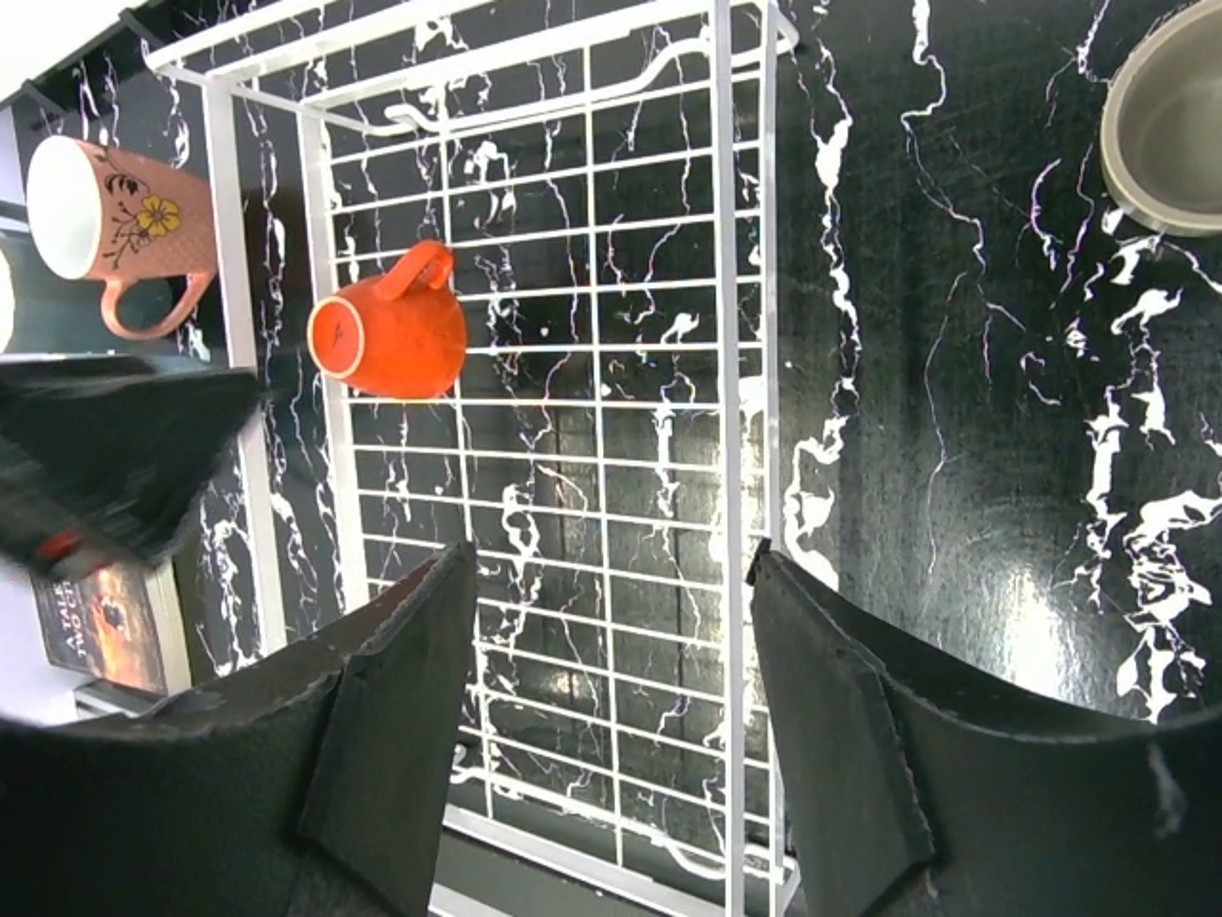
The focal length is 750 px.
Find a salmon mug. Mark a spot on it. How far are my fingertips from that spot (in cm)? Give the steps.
Where the fingertips would meet: pixel (609, 564), depth ≈ 14.9 cm
Salmon mug: pixel (121, 218), depth ≈ 43.2 cm
Ahead = object depth - fingertip depth = 43.2 - 14.9 = 28.3 cm
Right of the fingertips ≈ -28.9 cm
Down from the fingertips ≈ -16.4 cm
Total distance = sqrt(ahead^2 + right^2 + down^2) = sqrt(28.3^2 + (-28.9)^2 + (-16.4)^2) = 43.6 cm
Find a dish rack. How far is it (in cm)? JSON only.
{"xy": [350, 125], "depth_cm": 43.4}
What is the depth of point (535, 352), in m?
0.411
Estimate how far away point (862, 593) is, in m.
0.341
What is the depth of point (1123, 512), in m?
0.286
